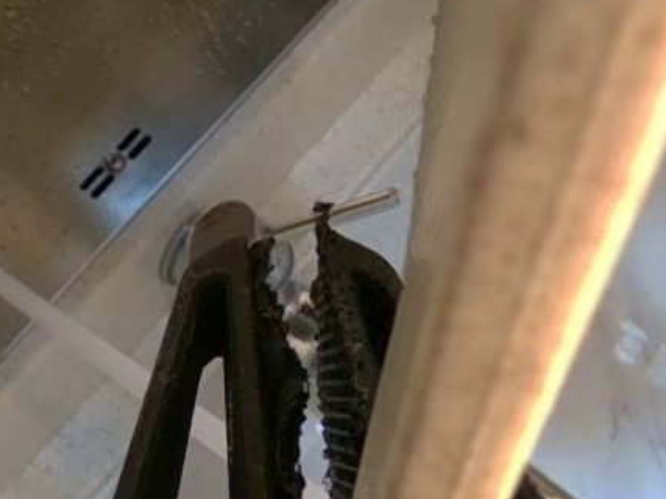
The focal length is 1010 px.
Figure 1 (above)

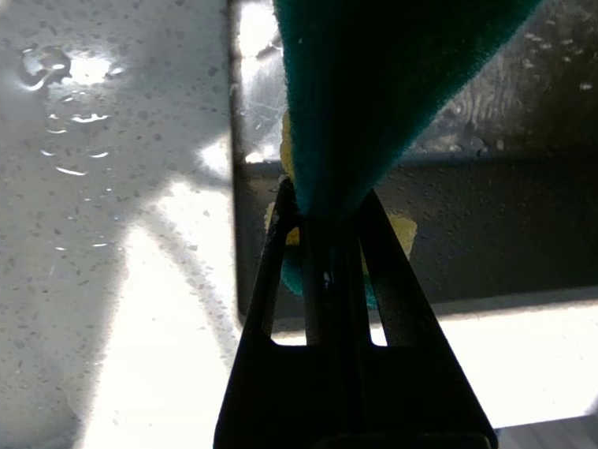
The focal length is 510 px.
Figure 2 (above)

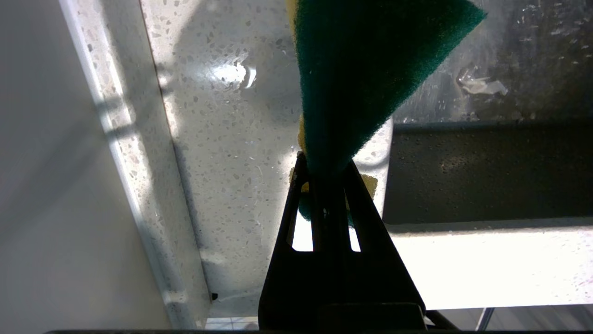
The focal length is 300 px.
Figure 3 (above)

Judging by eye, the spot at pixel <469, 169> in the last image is 0.35 m from the camera.
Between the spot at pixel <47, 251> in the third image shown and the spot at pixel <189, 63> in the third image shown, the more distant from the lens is the spot at pixel <189, 63> in the third image shown.
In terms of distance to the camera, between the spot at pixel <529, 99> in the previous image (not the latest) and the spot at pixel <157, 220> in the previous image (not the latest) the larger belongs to the spot at pixel <529, 99> in the previous image (not the latest).
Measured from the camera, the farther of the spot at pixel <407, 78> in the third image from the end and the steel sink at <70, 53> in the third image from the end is the spot at pixel <407, 78> in the third image from the end.
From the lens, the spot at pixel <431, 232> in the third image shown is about 0.26 m away.
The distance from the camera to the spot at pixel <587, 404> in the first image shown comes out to 0.66 m.
